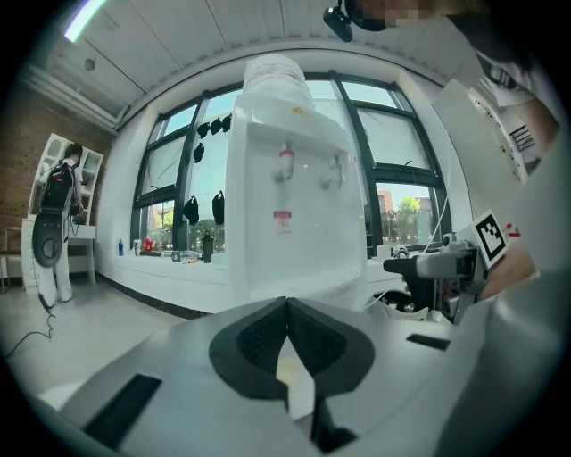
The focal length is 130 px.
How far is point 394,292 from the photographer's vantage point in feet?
1.906

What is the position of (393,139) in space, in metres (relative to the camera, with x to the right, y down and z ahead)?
(1.077, -0.870, 0.947)

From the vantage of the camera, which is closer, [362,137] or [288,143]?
[288,143]

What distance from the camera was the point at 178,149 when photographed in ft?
4.073

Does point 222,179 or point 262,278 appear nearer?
point 262,278

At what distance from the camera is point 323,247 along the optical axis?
267mm

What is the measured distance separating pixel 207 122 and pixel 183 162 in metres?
0.582

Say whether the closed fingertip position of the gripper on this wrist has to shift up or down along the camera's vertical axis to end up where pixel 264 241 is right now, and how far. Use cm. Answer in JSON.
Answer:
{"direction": "up", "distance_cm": 3.2}

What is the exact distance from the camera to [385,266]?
0.223m

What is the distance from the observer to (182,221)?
3.709ft

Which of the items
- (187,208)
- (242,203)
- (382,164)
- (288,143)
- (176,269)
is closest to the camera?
(242,203)

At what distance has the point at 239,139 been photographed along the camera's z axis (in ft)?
0.639

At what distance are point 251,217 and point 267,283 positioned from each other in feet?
0.371

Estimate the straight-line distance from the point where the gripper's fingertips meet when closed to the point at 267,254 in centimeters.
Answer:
11.6

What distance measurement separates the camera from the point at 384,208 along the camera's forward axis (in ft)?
3.115

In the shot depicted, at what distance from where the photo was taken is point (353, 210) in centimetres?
29.2

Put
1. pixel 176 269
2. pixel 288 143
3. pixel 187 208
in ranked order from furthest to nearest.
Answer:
pixel 187 208
pixel 176 269
pixel 288 143

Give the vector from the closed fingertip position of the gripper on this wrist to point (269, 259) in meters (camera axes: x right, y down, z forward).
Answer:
(-0.030, -0.002, 0.111)

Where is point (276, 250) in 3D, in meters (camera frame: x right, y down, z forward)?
(-0.012, 0.037, 0.227)

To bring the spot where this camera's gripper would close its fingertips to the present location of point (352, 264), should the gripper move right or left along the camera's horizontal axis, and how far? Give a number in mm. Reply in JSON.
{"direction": "right", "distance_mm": 152}

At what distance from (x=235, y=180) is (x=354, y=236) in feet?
0.890

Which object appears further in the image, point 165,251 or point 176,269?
point 165,251

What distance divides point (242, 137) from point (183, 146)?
1.612 meters

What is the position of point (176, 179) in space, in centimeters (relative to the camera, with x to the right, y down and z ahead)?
(-111.3, -50.9, 113.7)

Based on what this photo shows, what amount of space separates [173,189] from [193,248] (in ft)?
2.177

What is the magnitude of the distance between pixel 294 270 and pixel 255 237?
9.3 cm

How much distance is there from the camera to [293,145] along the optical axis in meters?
0.248
